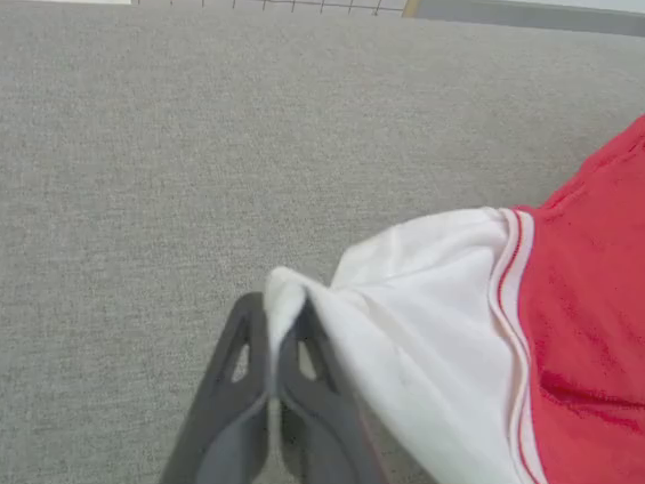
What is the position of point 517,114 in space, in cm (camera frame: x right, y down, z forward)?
(12.0, -7.9, 36.6)

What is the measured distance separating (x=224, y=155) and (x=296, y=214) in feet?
0.164

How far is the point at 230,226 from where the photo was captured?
9.65 inches

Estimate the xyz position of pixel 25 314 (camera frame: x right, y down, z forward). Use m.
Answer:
(-0.112, 0.027, 0.196)

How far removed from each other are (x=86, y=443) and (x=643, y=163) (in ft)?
0.931

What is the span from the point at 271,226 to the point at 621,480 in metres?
0.167

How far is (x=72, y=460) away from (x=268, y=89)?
228 millimetres

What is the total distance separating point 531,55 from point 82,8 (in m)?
0.326

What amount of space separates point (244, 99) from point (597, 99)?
0.252 metres

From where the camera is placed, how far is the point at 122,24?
347 mm

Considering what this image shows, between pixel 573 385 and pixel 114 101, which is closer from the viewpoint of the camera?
pixel 573 385

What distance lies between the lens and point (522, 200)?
12.01 inches

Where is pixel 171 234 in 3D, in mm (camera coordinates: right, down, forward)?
(-65, -3, 235)

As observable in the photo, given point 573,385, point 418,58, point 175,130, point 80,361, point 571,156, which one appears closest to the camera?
point 80,361

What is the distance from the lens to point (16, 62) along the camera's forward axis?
0.294 meters

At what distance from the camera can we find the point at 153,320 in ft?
0.679

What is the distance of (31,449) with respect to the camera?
0.552 feet

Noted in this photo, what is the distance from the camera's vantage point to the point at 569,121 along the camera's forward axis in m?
0.375

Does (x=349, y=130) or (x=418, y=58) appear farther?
(x=418, y=58)

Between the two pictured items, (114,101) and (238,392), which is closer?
(238,392)

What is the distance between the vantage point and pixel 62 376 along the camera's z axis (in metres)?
0.186

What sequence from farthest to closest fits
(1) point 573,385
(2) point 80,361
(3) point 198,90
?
(3) point 198,90, (1) point 573,385, (2) point 80,361

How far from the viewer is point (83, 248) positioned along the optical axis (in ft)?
0.723
